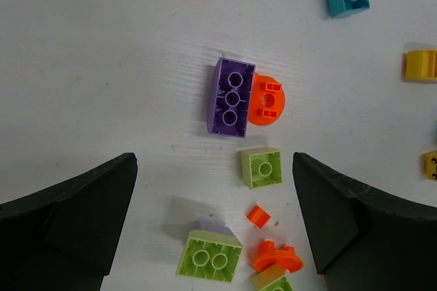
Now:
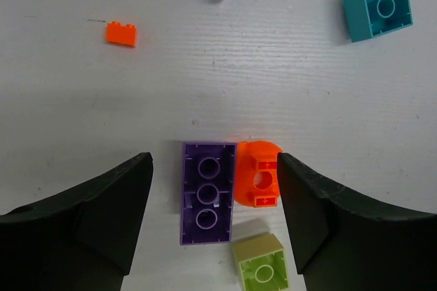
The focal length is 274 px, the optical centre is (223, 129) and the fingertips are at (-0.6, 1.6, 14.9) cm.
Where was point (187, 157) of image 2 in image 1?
[222, 69]
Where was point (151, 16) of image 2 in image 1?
out of view
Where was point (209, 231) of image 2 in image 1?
[230, 128]
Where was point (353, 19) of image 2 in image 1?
[333, 0]
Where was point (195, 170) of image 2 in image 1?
[226, 79]
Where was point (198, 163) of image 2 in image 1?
[228, 75]
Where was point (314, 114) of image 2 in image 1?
[304, 64]
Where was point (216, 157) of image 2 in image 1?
[241, 73]
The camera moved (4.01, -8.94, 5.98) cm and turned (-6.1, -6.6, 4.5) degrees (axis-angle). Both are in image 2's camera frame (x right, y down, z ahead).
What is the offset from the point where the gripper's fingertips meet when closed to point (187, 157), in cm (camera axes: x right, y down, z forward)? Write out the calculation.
In image 1: (222, 69)
Lens distortion: small
Corrected for the turn = (222, 69) rotated by (6.1, 6.6, -4.5) degrees = (248, 36)
Parallax in y = 36 − 157 = -121 px
Pixels from centre = 36 − 129 = -93 px
Depth = (focal length × move down − pixels from centre × move ahead) ÷ parallax = (274 × (-8.94) − (-93) × 5.98) ÷ (-121) = (-2449.56 − (-556.14)) ÷ (-121) = -1893.42 ÷ (-121) = 15.6 cm
Right of the camera = (x − centre x) × depth ÷ focal length = (187 − 223) × 15.6 ÷ 274 = -2.0 cm
Down from the camera = (y − centre y) × depth ÷ focal length = (157 − 129) × 15.6 ÷ 274 = 1.6 cm
From the fingertips = (right, down, depth) − fingertips = (-2.0, 1.6, 15.6) − (-0.6, 1.6, 14.9) = (-1.4, 0.0, 0.7) cm
Is that point where the fingertips would close? yes
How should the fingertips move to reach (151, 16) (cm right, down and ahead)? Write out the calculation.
In image 1: out of view, so can't triangulate
Estimated depth ≈ 16.2 cm
Right of the camera = (x − centre x) × depth ÷ focal length = (151 − 223) × 16.2 ÷ 274 = -4.3 cm
Down from the camera = (y − centre y) × depth ÷ focal length = (16 − 129) × 16.2 ÷ 274 = -6.7 cm
From the fingertips = (right, down, depth) − fingertips = (-4.3, -6.7, 16.2) − (-0.6, 1.6, 14.9) = (-3.7, -8.3, 1.3) cm
Is that point where the fingertips would close? no
